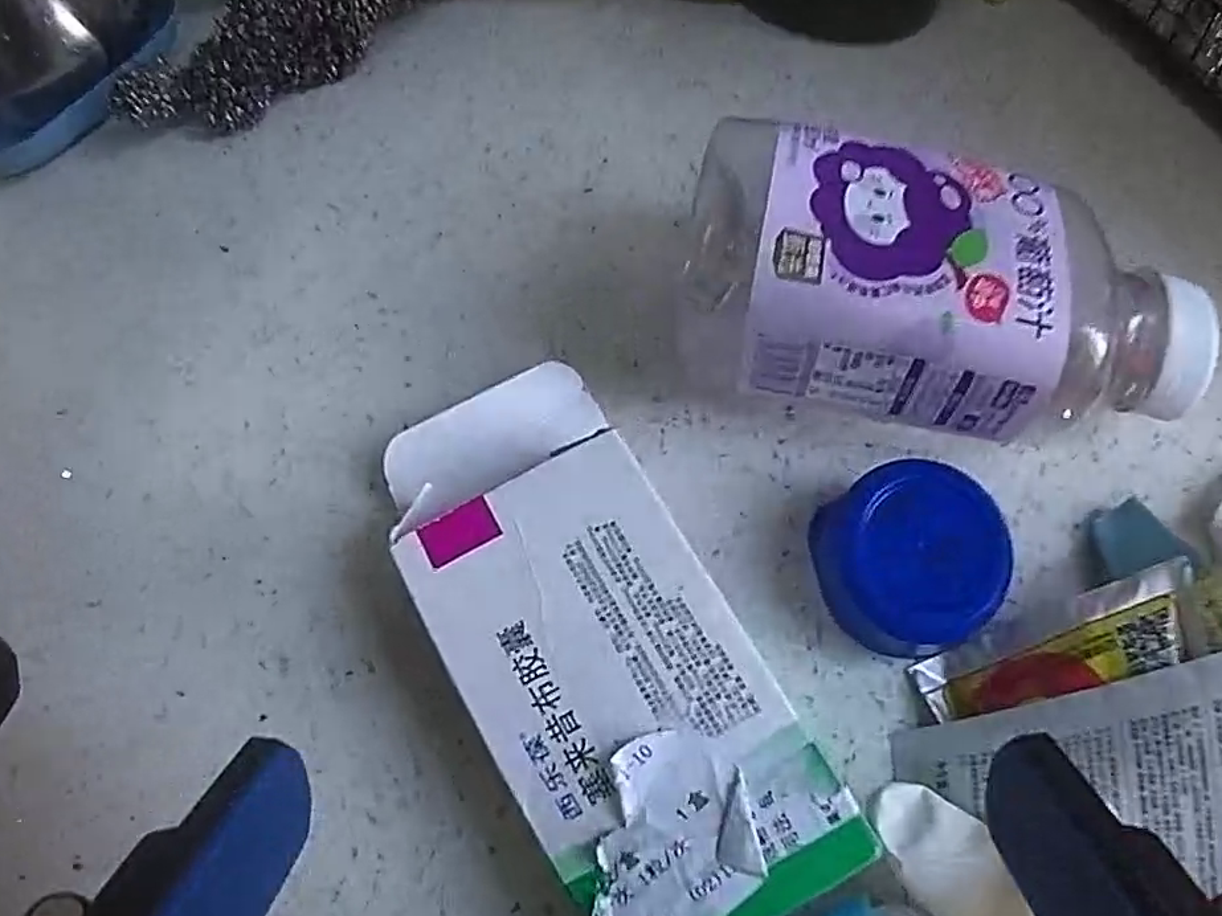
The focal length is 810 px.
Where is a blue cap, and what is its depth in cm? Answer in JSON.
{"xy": [914, 556], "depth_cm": 17.1}
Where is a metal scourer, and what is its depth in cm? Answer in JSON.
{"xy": [286, 28], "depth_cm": 23.8}
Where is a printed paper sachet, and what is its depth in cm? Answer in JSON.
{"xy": [1189, 771], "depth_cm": 13.3}
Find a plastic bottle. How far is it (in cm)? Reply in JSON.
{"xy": [924, 279], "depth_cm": 15.8}
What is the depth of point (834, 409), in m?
0.19
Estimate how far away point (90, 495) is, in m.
0.20
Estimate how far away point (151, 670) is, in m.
0.18
